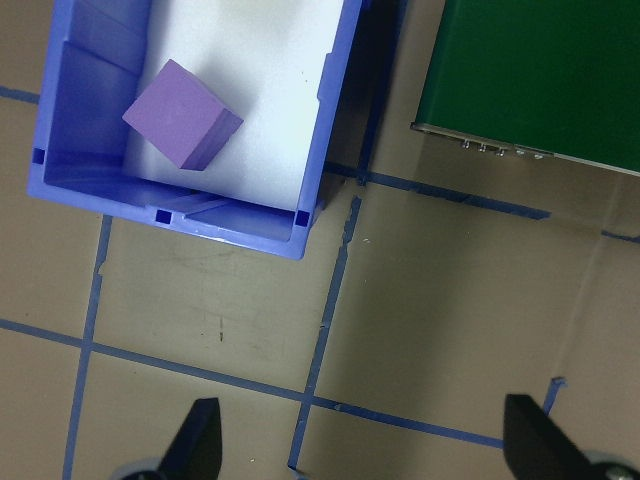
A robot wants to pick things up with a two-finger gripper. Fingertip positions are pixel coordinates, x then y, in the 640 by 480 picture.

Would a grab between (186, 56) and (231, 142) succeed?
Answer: Yes

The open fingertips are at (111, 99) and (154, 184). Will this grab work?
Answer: No

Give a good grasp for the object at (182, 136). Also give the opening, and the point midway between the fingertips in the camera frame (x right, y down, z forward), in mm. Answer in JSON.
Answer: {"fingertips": [[160, 157], [217, 78]], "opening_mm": 81, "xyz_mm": [-112, -101, 383]}

